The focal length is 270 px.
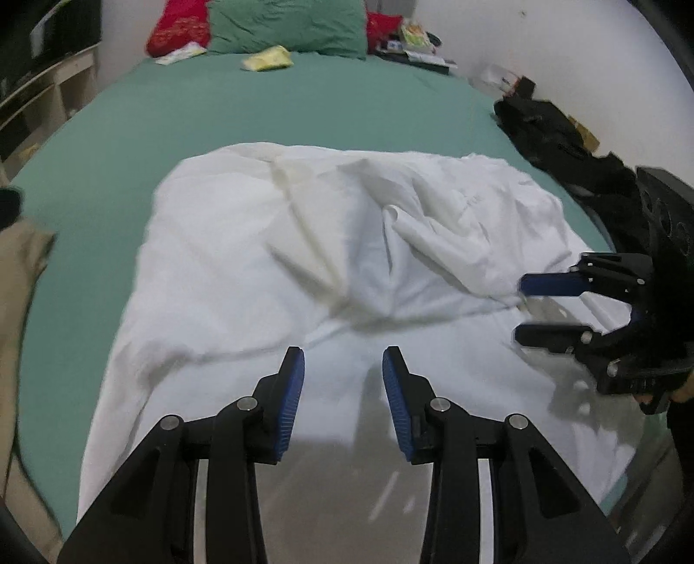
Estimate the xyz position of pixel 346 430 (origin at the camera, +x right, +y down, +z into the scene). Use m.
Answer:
(0.001, 0.074, 0.121)

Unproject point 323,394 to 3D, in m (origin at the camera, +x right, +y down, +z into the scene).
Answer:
(-0.010, 0.056, 0.126)

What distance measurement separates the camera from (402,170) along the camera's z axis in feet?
0.545

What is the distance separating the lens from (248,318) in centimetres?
13.9

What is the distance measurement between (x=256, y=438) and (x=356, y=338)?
88 mm

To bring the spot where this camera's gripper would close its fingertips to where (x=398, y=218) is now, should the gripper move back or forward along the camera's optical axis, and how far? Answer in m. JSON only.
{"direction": "forward", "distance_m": 0.024}

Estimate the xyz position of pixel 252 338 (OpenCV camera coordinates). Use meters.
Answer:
(-0.048, 0.029, 0.133)

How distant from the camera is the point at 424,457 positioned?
0.063 meters

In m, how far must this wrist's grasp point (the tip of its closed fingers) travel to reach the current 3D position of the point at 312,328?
0.024

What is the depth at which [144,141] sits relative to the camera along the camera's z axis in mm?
239

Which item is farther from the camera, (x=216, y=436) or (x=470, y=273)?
(x=470, y=273)

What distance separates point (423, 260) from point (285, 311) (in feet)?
0.289

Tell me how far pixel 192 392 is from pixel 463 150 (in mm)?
426

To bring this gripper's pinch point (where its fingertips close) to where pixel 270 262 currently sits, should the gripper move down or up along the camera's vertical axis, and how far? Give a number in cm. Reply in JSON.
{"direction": "up", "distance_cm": 4.8}

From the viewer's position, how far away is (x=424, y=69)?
2.755 ft

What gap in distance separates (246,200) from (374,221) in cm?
9.8

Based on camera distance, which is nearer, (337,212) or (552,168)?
(337,212)

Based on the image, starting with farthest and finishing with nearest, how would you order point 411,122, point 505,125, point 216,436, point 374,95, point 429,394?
1. point 505,125
2. point 374,95
3. point 411,122
4. point 429,394
5. point 216,436

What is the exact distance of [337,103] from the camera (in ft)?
1.168

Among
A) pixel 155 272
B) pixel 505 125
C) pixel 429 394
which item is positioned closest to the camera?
pixel 429 394

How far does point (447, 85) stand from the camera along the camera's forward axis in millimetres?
689

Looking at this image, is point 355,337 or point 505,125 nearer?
point 355,337

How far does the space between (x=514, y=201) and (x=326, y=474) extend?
24.0 cm

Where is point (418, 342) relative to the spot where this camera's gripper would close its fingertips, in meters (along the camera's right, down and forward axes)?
(0.044, -0.001, 0.018)

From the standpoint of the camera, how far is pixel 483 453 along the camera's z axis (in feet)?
0.199

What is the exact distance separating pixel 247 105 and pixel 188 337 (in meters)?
0.355

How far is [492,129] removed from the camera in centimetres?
47.0
